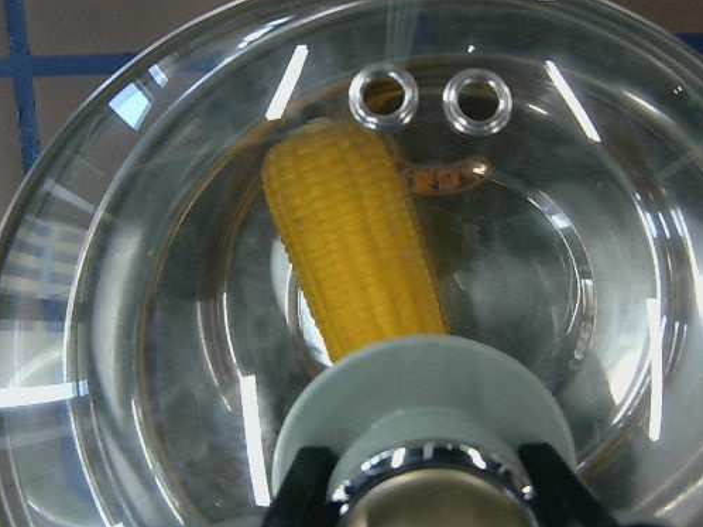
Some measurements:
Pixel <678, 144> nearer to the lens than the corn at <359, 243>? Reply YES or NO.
YES
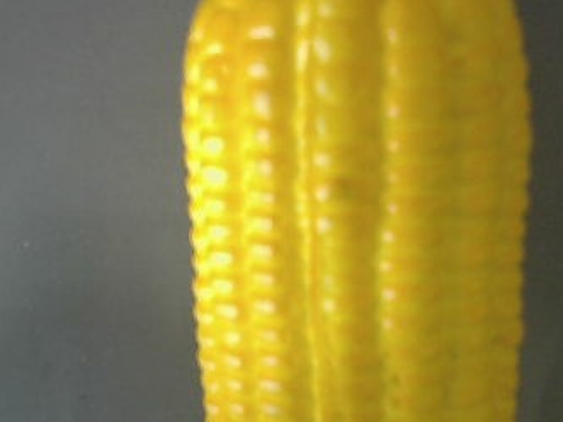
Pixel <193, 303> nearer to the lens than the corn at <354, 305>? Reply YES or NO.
NO
